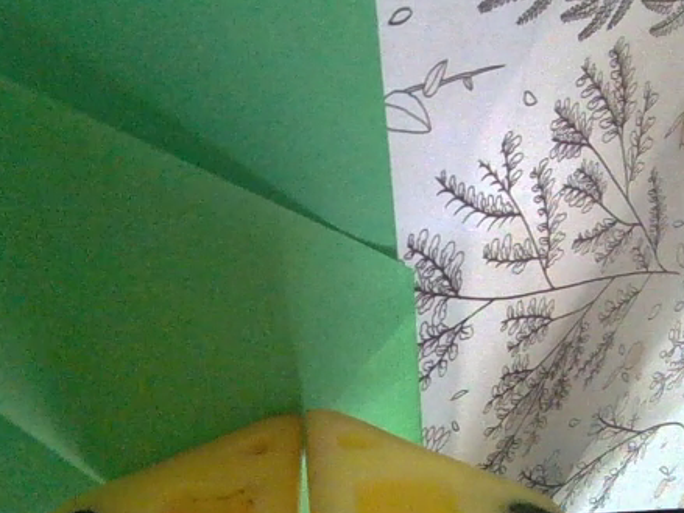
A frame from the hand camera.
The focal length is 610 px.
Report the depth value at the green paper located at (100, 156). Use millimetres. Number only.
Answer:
65
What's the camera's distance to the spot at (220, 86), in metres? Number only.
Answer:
0.071
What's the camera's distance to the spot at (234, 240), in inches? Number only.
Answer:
3.1
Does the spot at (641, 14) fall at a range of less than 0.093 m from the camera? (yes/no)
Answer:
no
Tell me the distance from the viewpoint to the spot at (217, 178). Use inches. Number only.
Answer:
3.0
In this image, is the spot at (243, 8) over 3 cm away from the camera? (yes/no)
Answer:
yes
